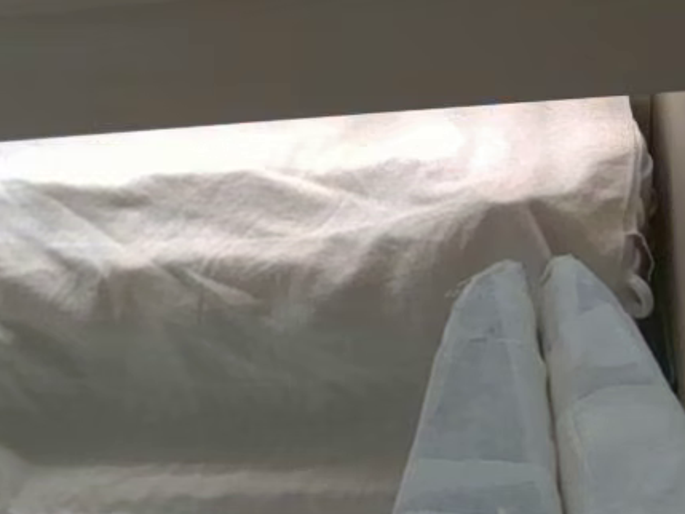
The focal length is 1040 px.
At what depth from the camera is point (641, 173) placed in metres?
0.90

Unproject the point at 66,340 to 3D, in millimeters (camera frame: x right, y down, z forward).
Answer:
(-256, 81, 1001)

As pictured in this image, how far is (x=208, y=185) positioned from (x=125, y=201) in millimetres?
83

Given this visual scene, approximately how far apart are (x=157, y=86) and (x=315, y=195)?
0.30 m

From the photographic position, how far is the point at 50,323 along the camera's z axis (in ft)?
3.28

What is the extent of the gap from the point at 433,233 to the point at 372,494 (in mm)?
245

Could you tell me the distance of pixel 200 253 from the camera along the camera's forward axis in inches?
38.07

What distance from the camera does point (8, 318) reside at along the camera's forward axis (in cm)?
100.7

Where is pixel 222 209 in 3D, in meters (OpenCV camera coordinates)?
(-0.108, -0.041, 0.986)

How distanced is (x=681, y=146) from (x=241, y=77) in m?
0.34

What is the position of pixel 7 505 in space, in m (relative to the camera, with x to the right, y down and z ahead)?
(-0.316, 0.238, 1.005)

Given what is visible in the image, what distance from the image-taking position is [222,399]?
98.1cm

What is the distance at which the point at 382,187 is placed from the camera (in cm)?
95.3

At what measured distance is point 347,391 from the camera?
947mm

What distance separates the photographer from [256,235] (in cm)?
96.6

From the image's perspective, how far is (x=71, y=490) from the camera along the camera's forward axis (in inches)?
39.58

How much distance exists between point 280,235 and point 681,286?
35.8 centimetres

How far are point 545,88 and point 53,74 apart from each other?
311 millimetres
